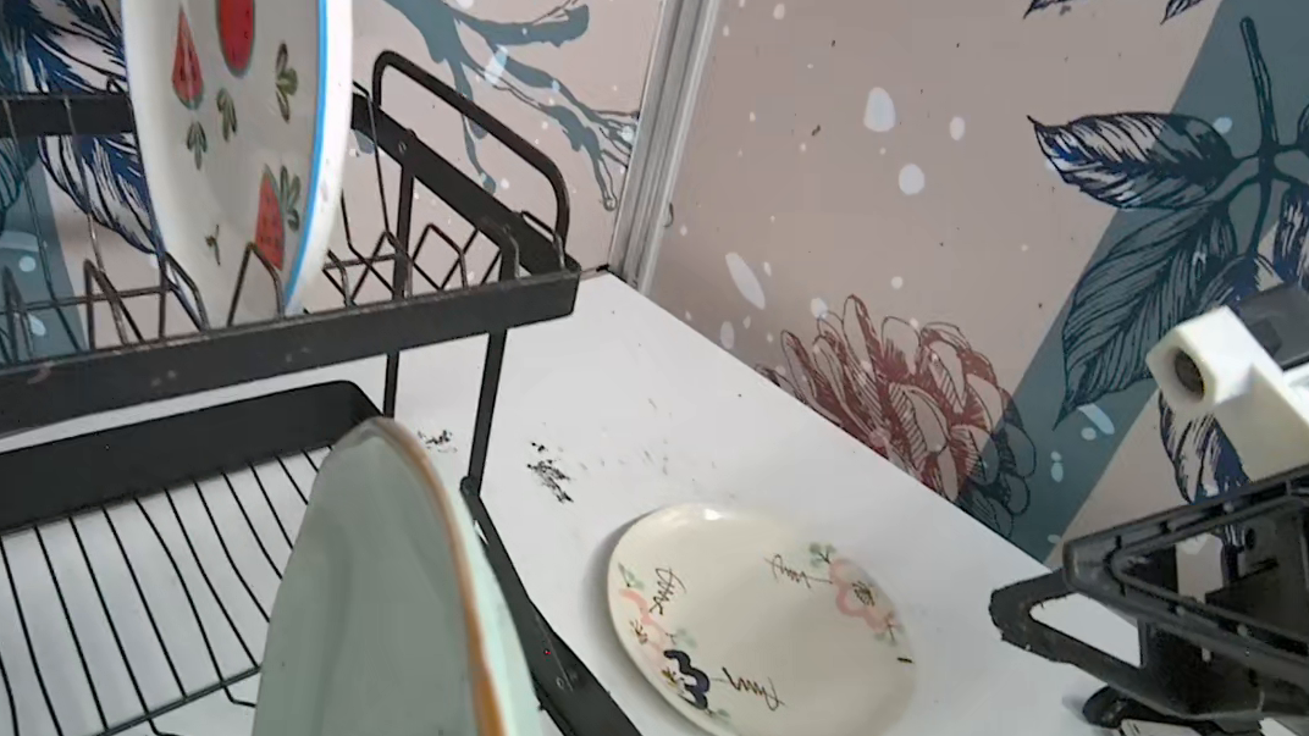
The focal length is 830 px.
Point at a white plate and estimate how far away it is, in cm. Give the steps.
Pixel: (751, 620)
Edges: (611, 558), (906, 705)
Apparent span = sqrt((906 - 611)^2 + (705 - 558)^2) = 330 px
Real span: about 19.7 cm
Distance = focal length * real span / apparent span = 830 * 19.7 / 330 = 49.5 cm
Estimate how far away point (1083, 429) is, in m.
0.66
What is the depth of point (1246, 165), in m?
0.53
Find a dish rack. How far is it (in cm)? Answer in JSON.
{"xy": [51, 580], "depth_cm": 44.9}
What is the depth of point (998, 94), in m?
0.63
